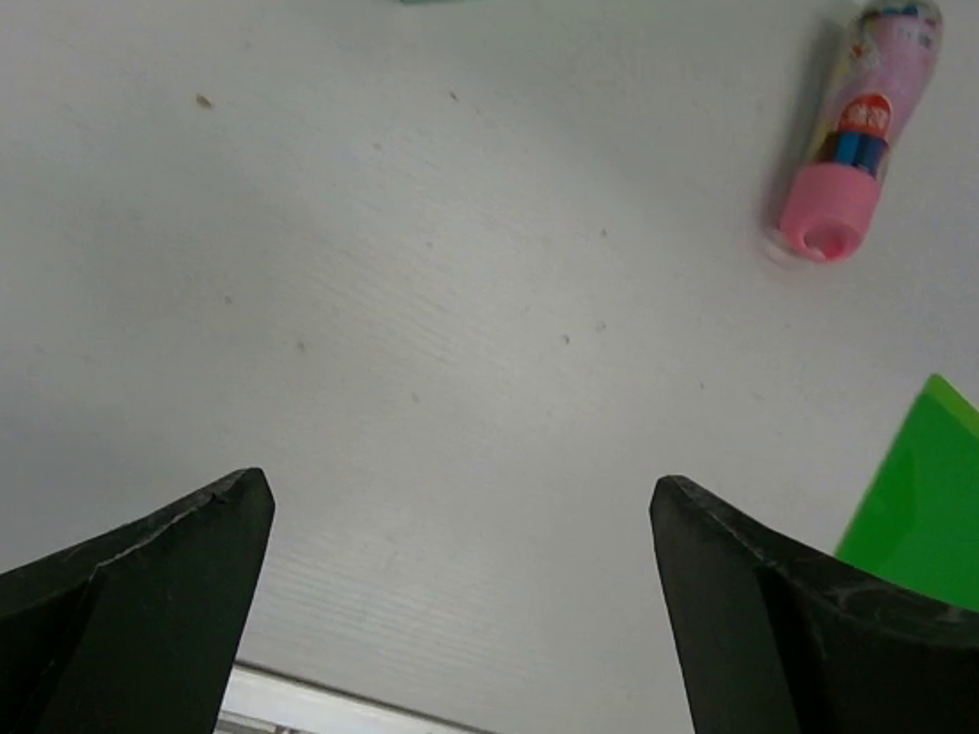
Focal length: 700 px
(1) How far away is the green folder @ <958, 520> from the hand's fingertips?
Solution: 40.9 centimetres
